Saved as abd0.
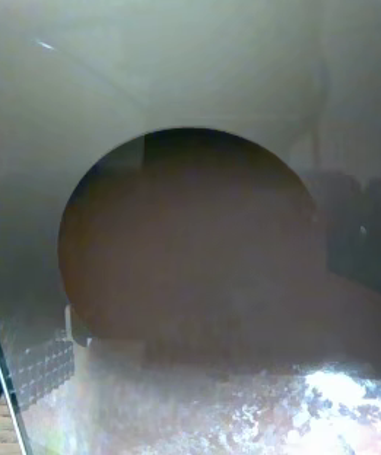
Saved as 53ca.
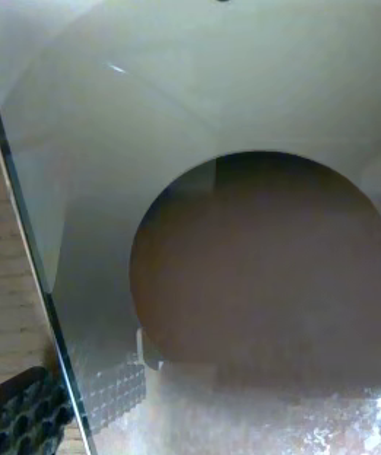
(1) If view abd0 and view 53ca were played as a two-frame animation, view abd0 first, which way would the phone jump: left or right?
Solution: right
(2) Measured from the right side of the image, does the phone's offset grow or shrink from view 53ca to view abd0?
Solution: grow
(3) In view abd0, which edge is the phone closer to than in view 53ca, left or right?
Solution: left
